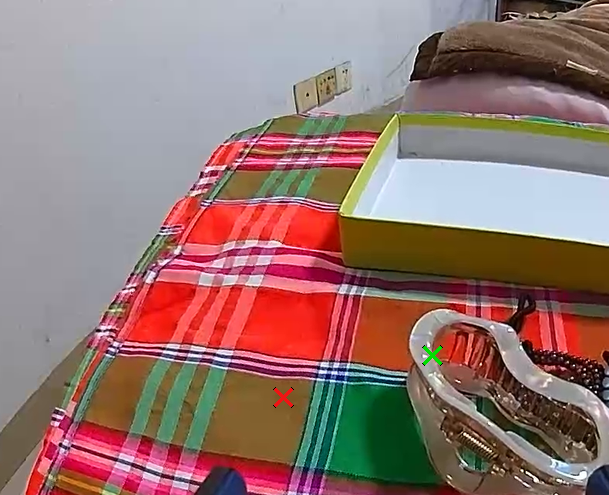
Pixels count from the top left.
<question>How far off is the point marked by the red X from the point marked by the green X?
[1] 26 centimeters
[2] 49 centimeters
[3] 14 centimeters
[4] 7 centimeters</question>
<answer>[4] 7 centimeters</answer>
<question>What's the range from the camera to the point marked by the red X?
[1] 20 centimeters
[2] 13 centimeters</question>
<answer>[1] 20 centimeters</answer>
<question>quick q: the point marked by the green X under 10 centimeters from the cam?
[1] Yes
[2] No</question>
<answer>[2] No</answer>
